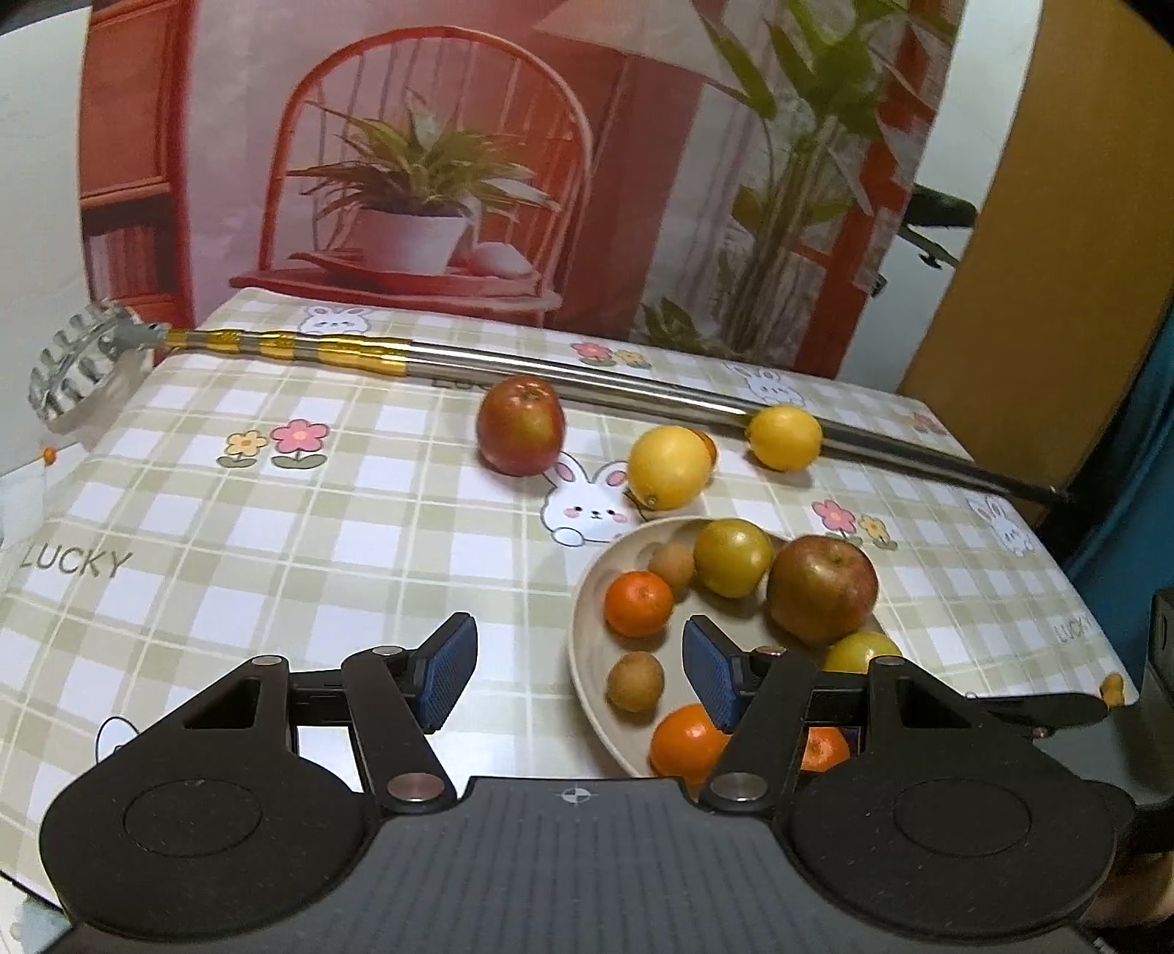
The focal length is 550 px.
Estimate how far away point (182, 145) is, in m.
0.451
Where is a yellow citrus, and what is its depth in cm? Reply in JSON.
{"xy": [784, 435], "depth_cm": 41.6}
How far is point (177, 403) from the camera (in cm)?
34.0
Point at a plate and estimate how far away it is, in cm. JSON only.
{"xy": [593, 647], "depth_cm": 26.7}
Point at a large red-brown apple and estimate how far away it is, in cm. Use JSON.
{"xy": [519, 419], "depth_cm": 33.5}
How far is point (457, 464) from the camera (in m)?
0.363
